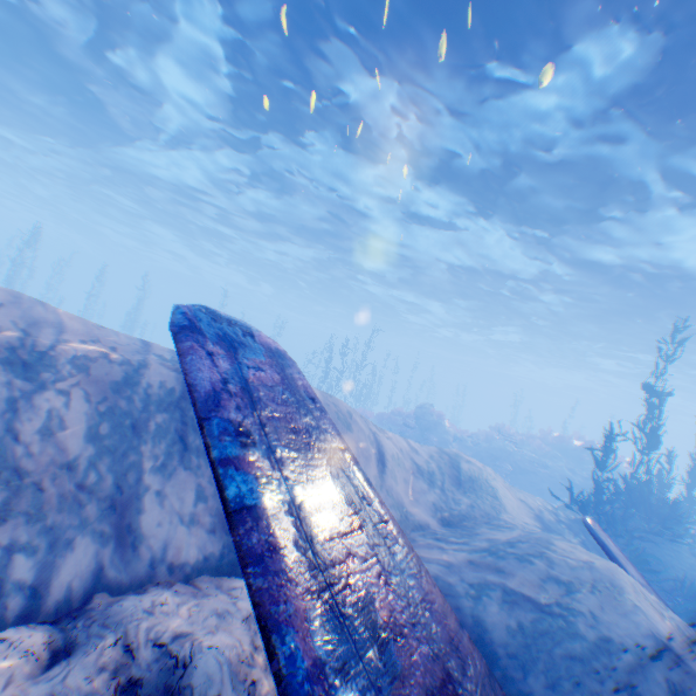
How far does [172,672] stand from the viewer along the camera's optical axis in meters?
2.92

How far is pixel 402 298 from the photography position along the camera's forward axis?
36.5 m

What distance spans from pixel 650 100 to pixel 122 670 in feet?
47.9

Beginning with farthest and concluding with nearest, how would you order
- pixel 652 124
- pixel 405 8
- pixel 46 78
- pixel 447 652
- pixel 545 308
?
pixel 545 308 → pixel 46 78 → pixel 652 124 → pixel 405 8 → pixel 447 652

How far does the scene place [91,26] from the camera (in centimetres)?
1333

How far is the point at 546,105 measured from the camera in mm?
10720

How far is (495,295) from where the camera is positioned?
27.5 m

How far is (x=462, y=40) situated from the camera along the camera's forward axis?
9651mm

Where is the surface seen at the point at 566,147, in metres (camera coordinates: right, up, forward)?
(6.99, 6.37, 11.97)

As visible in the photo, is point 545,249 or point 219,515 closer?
point 219,515

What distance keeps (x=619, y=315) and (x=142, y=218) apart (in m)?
40.6

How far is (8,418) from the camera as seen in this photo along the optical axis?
406 centimetres

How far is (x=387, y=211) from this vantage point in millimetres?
19834

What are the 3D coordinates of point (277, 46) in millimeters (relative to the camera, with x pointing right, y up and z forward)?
(-2124, 9168, 11659)

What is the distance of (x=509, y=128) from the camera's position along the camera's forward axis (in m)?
11.9

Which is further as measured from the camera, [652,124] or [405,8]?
[652,124]

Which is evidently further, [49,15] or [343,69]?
[49,15]

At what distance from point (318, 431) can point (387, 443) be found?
4642 mm

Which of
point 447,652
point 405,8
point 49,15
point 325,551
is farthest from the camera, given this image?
point 49,15

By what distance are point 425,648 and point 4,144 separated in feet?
130

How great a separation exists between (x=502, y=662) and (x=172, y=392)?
529cm

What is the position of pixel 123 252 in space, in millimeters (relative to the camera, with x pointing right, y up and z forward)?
(-35700, 15196, 60635)

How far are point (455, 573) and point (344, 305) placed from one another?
44.7m
